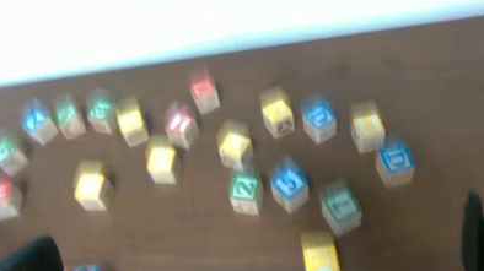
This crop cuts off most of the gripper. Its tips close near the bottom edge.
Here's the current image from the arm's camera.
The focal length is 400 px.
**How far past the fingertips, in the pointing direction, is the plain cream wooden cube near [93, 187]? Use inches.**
12.2 inches

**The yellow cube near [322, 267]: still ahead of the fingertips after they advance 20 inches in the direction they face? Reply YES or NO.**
NO

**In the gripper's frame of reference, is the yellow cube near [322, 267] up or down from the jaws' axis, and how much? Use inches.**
down by 8.5 inches

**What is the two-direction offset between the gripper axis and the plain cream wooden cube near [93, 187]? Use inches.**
left by 7.2 inches and down by 7.8 inches

